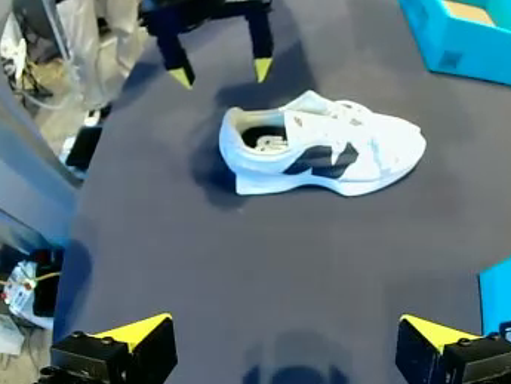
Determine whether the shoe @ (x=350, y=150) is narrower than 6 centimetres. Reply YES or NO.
NO
